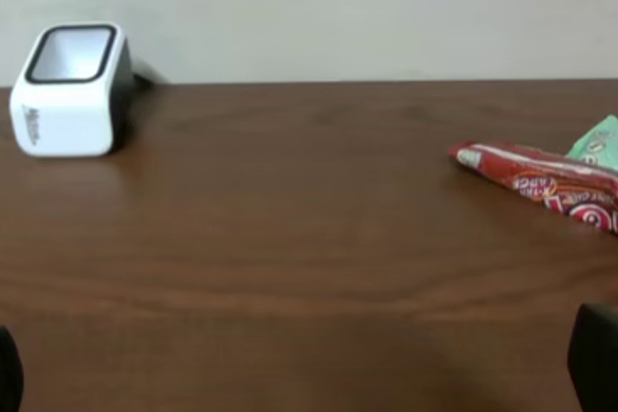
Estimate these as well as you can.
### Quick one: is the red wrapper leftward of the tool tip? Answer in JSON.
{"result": false}

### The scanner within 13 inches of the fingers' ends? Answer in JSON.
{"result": false}

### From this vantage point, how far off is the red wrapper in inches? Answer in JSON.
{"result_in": 15.1}

